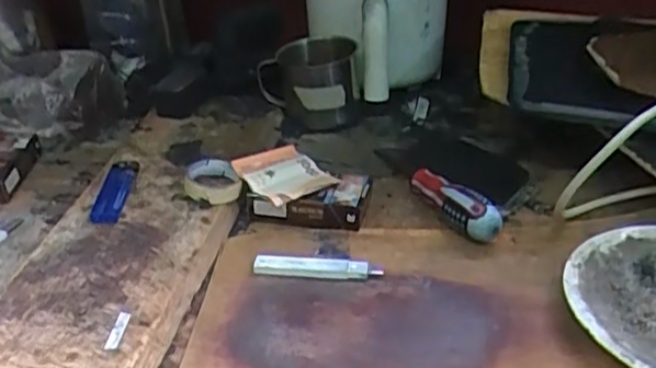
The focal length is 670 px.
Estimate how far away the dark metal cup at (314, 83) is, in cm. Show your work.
Opposite edges: (258, 83), (357, 83)
Physical span ≈ 10.3 cm
Apparent span = 357 − 258 = 99 px
Distance from the camera = focal length × physical span / apparent span = 670 × 10.3 / 99 = 69.7 cm
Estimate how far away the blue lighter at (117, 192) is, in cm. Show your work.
Opposite edges: (128, 160), (100, 223)
Physical span ≈ 5.8 cm
Apparent span = √((128 − 100)² + (223 − 160)²) = 69 px
Distance from the camera = focal length × physical span / apparent span = 670 × 5.8 / 69 = 56.3 cm
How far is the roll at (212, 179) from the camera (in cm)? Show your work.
Opposite edges: (183, 181), (242, 181)
Physical span ≈ 4.9 cm
Apparent span = 242 − 183 = 59 px
Distance from the camera = focal length × physical span / apparent span = 670 × 4.9 / 59 = 55.6 cm
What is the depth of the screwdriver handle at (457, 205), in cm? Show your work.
Opposite edges: (413, 174), (499, 232)
Physical span ≈ 8.4 cm
Apparent span = √((499 − 413)² + (232 − 174)²) = 104 px
Distance from the camera = focal length × physical span / apparent span = 670 × 8.4 / 104 = 54.1 cm
